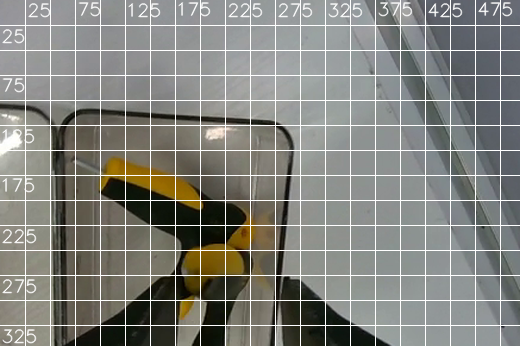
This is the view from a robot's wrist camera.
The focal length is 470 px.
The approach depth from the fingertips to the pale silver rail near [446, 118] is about 0.109 m.
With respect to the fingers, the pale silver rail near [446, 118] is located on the right.
